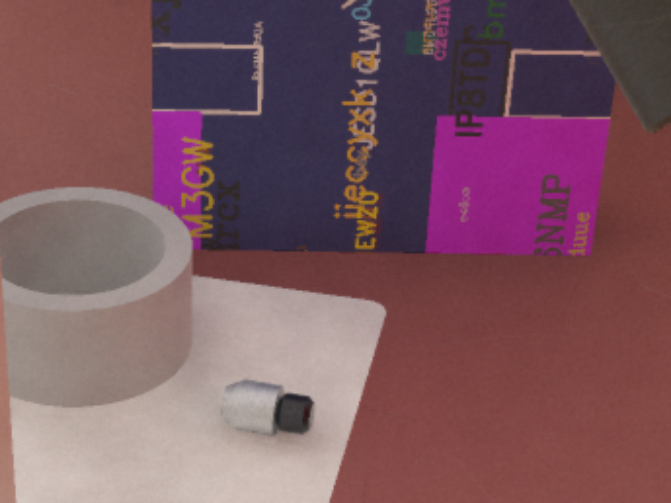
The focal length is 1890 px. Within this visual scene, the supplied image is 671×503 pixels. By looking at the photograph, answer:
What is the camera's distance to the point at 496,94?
84.9 cm

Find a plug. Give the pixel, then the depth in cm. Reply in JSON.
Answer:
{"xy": [266, 408], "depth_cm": 75.5}

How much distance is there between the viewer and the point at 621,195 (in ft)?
3.106

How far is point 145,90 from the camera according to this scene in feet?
3.347

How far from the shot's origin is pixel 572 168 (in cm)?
87.1

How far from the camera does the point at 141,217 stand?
2.687 ft

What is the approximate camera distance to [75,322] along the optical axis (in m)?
0.755

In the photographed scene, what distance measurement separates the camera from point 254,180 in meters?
0.866
